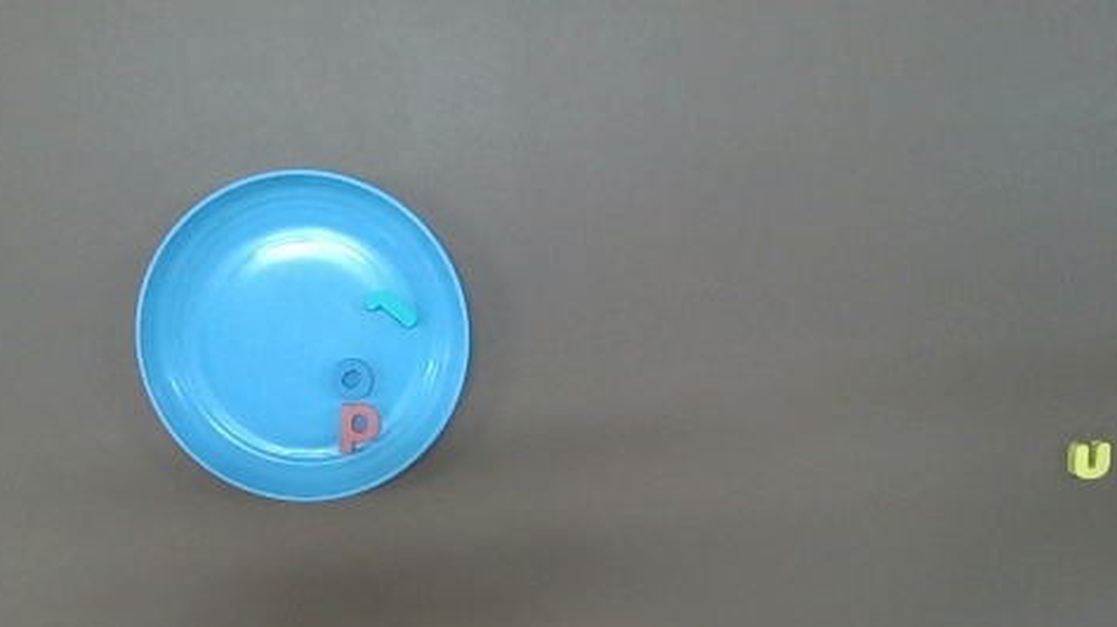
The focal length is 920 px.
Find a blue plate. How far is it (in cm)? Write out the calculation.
Location: (305, 319)
Opposite edges: (137, 335), (467, 335)
Apparent size = 467 − 137 = 330 px
True size ≈ 19.6 cm
Depth = focal length × true size / apparent size = 920 × 19.6 / 330 = 54.6 cm
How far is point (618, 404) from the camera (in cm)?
58.1
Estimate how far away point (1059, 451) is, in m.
0.59
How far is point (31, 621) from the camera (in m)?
0.60
